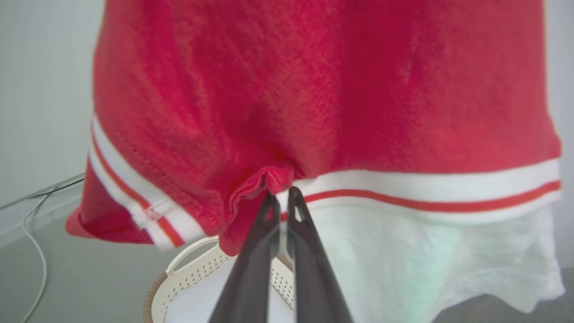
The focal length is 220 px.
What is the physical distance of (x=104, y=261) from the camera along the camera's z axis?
1.214ft

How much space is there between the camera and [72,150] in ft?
1.750

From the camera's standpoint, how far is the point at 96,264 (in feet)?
1.234

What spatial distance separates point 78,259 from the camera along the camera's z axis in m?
0.389

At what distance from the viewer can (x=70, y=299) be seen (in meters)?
0.346

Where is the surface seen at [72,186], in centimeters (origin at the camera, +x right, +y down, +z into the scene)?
(-56.4, 1.8, 55.6)

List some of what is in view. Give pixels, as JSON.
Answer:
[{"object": "cream perforated basket", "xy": [192, 274]}]

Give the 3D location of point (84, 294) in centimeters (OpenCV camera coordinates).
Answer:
(-33.8, 19.3, 34.9)

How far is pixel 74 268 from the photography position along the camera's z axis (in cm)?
38.1

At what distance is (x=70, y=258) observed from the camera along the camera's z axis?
38.9cm

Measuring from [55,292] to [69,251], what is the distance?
8.0 cm

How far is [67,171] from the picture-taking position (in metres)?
0.546
